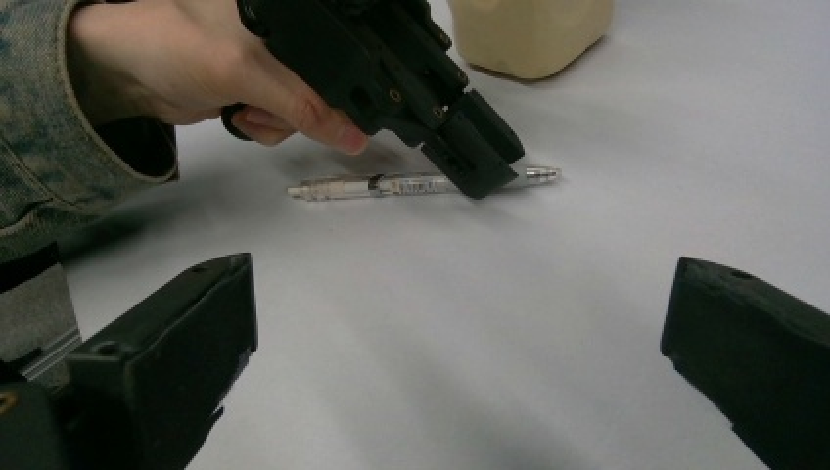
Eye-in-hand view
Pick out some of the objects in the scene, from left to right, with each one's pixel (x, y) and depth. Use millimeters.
clear plastic pen: [414, 183], 221 mm
beige container: [513, 38], 242 mm

